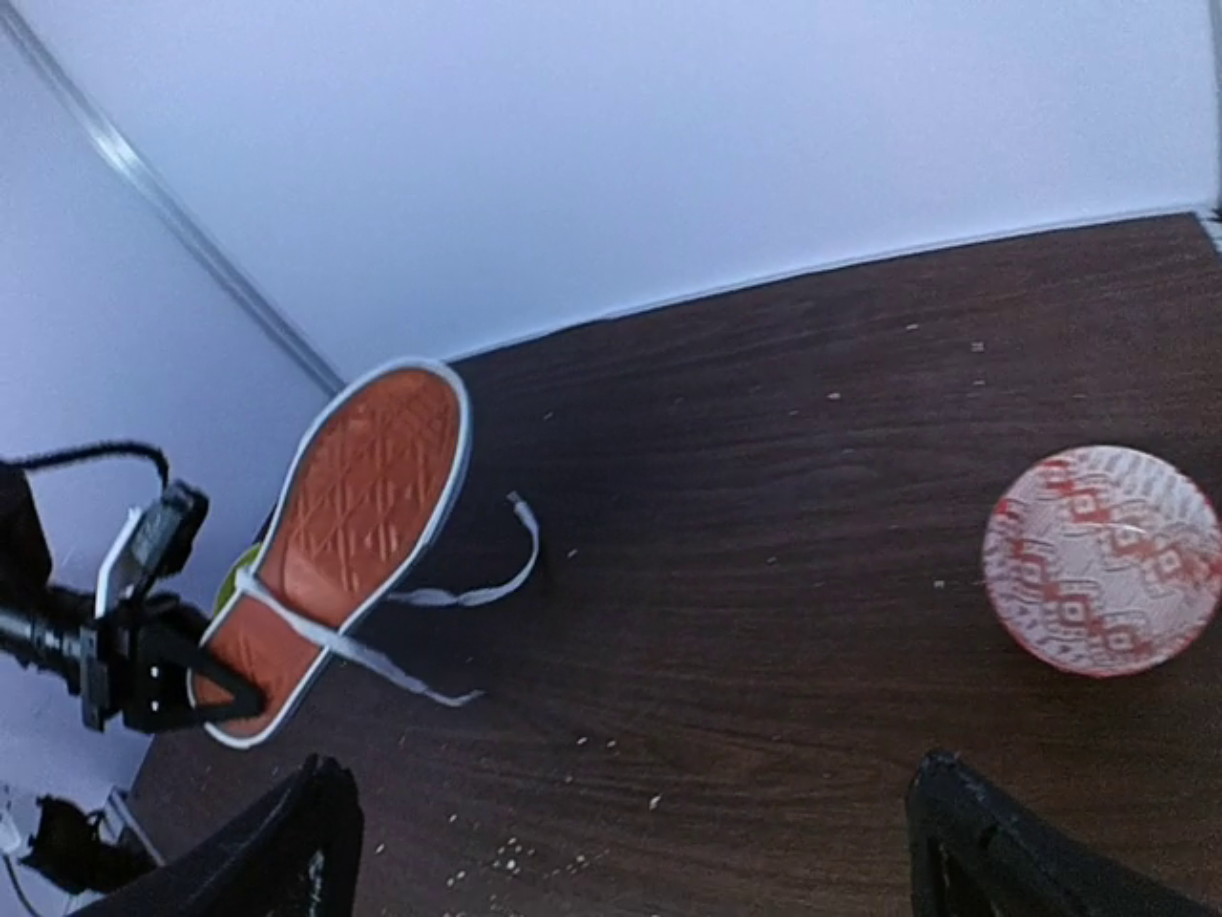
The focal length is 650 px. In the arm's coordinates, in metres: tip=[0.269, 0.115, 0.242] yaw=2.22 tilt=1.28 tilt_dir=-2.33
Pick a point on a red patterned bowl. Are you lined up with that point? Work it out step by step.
Red patterned bowl: pixel (1100, 539)
Going straight down, the gripper lands at: (872, 905)
Gap right in the picture: about 0.159 m
Gap up in the picture: about 0.134 m
Picture right, in the arm's axes = (cos(yaw), sin(yaw)) = (cos(2.22), sin(2.22)) = (-0.605, 0.797)
Picture up, in the arm's axes = (-sin(yaw), cos(yaw)) = (-0.797, -0.605)
Move = gap right * picture right + gap up * picture up = 0.159 * (-0.605, 0.797) + 0.134 * (-0.797, -0.605) = (-0.203, 0.046) m
New position = tip + move = (0.269, 0.115) + (-0.203, 0.046) = (0.066, 0.161) m
Length of the move = sqrt((-0.203)^2 + 0.046^2) = 0.208 m
Lined up (within 0.02 m)? 0.208 >= 0.02, so no
